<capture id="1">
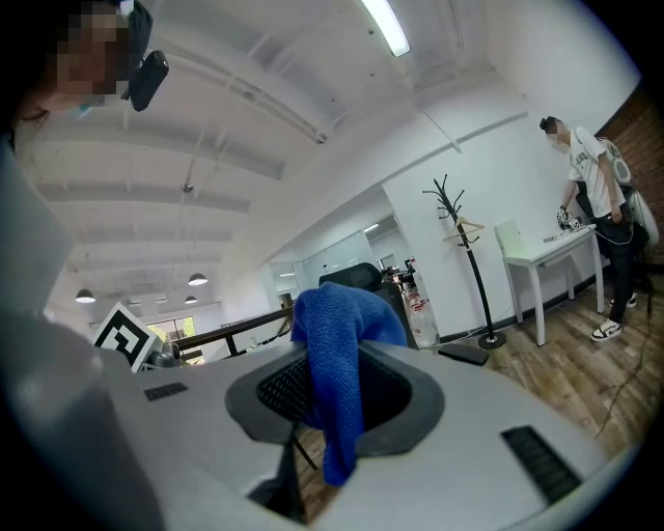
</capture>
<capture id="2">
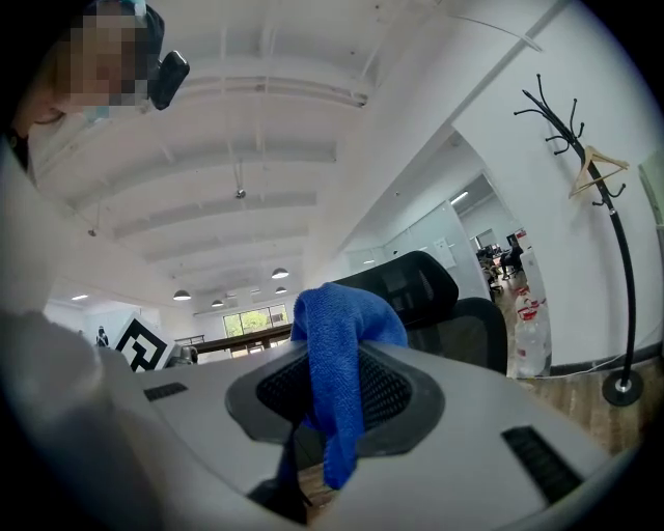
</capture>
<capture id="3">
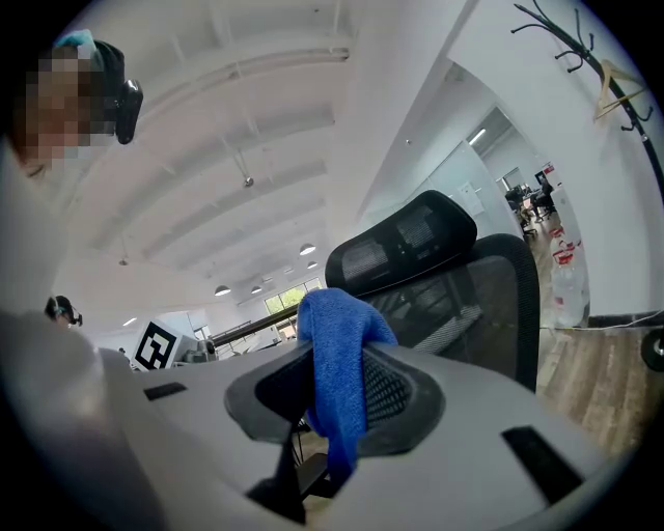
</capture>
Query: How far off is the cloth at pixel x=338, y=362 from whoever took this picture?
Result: Approximately 0.08 metres
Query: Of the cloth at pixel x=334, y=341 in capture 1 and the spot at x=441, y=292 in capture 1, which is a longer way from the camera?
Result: The spot at x=441, y=292 in capture 1
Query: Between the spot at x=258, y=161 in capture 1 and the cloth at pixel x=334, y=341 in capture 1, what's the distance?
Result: Approximately 3.49 metres
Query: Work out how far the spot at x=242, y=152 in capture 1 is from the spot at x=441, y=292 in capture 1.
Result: Approximately 3.71 metres
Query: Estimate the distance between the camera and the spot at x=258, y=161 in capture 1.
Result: Approximately 2.52 metres
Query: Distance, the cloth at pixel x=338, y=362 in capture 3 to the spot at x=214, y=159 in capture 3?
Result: Approximately 3.33 metres
